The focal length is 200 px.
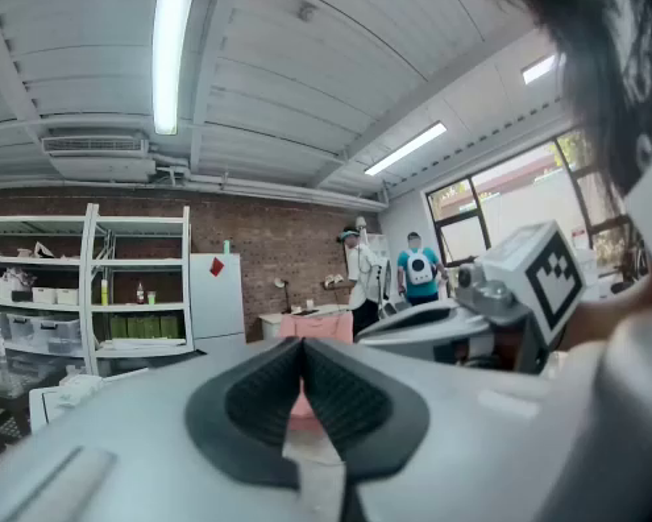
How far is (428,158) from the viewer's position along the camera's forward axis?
10.468 feet

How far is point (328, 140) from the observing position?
2384 millimetres

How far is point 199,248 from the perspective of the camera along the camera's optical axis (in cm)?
230.1

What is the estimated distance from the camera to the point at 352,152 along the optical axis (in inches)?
99.57

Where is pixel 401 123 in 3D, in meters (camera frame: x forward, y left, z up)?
(1.973, -0.930, 1.569)

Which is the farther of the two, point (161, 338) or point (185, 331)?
point (185, 331)

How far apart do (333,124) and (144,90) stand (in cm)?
207.9

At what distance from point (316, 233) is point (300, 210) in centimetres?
50.6

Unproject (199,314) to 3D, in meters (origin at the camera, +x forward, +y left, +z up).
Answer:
(1.702, 1.223, -0.559)

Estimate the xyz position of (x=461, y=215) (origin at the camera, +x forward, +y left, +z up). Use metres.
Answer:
(3.509, -2.656, 0.815)

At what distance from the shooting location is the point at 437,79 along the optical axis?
56.95 inches

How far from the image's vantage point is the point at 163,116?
1.02 m

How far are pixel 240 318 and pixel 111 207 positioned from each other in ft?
7.34

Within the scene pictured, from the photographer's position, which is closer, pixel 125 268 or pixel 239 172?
pixel 125 268

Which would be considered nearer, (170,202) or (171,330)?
(171,330)

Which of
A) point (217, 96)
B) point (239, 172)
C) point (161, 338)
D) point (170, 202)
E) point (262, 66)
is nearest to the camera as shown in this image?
point (262, 66)

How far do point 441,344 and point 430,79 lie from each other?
256.8cm

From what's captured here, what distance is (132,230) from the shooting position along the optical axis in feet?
5.27

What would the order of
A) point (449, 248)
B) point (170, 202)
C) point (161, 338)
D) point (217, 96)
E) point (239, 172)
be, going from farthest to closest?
point (449, 248)
point (239, 172)
point (170, 202)
point (161, 338)
point (217, 96)

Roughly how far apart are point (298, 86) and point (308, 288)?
2766mm

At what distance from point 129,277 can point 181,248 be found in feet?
2.45

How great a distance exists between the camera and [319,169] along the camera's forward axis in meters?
3.09

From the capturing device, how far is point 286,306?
2.97 metres
